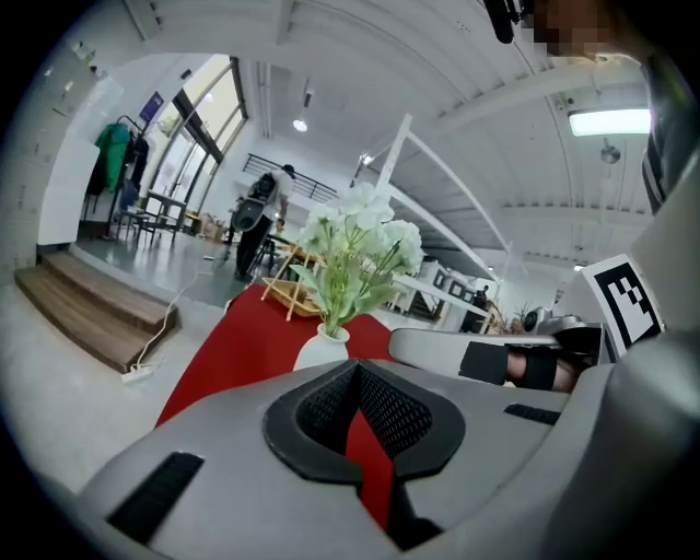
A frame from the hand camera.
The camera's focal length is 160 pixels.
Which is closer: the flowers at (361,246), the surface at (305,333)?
flowers at (361,246)
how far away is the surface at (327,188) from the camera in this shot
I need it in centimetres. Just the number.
573.0
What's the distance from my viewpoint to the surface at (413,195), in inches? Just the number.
59.0
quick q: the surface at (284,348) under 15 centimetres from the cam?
No.
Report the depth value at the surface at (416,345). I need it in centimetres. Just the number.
8.9
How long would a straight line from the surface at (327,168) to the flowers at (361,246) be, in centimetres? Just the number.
681.4
